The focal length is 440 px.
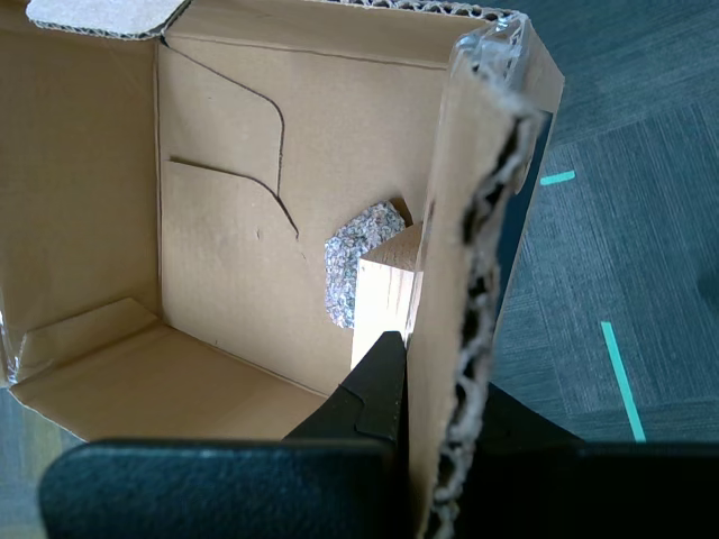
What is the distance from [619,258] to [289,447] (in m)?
0.243

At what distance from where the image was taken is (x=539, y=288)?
246 mm

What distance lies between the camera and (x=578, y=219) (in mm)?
240

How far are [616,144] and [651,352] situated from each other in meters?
0.113

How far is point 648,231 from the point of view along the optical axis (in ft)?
0.739

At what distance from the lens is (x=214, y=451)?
3.4 centimetres

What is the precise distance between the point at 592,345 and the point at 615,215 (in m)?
0.072

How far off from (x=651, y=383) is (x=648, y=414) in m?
0.017

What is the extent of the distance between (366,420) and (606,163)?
23.4 cm

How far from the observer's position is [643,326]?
225 millimetres

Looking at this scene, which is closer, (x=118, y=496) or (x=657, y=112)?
(x=118, y=496)

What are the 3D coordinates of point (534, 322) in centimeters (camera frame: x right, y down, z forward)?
(9.7, 3.0, 24.6)

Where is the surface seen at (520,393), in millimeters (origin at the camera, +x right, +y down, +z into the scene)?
(90, 71, 249)

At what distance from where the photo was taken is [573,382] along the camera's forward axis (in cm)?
23.8

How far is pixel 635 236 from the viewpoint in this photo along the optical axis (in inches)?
8.96

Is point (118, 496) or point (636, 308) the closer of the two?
point (118, 496)

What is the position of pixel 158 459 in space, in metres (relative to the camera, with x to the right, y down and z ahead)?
(-0.016, 0.015, 0.034)

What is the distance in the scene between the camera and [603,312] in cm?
23.2

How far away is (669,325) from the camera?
0.220 m

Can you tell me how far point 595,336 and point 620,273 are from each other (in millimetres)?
36

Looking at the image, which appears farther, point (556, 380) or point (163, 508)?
point (556, 380)
